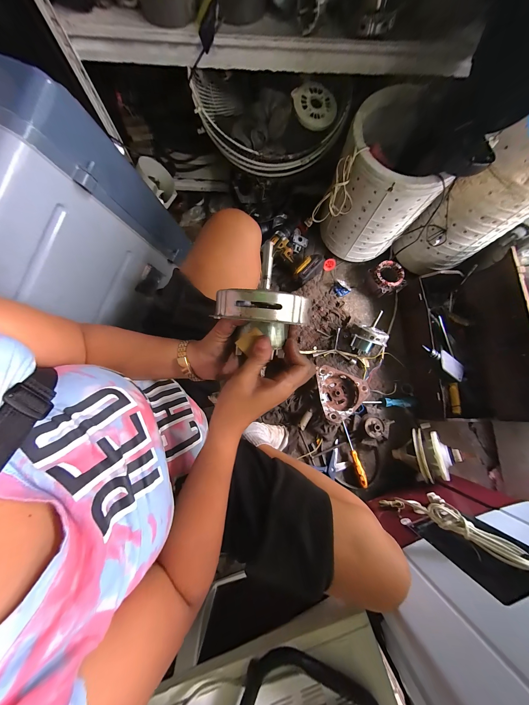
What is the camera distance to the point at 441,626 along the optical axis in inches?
12.55

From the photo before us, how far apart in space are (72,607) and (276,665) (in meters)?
0.47

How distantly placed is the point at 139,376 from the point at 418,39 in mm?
954

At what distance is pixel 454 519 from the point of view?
415 millimetres

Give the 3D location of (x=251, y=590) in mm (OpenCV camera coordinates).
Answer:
(-35, 614, 580)

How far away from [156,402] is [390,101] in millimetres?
875

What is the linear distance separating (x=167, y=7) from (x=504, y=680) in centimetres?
126.1

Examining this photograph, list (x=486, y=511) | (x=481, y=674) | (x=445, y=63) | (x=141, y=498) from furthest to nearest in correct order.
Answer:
(x=445, y=63)
(x=486, y=511)
(x=481, y=674)
(x=141, y=498)

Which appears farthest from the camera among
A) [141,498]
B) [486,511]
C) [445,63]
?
[445,63]

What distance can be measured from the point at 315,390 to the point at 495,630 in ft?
1.66

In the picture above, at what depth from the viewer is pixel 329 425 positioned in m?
0.71

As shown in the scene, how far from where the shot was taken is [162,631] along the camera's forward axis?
217 mm

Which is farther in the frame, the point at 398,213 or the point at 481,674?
the point at 398,213

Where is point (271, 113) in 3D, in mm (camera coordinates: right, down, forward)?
(17, -611, 574)

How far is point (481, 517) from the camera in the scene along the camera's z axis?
46.5cm

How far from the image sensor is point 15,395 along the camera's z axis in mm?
171

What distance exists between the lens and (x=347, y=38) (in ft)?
1.69

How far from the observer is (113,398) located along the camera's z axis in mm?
229

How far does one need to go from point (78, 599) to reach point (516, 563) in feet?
1.88

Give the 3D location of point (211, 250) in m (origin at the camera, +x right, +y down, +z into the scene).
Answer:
(-0.086, -0.164, 0.363)

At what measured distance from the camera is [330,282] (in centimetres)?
84.6

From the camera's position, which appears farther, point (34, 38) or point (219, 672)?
point (34, 38)

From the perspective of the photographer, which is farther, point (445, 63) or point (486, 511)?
point (445, 63)
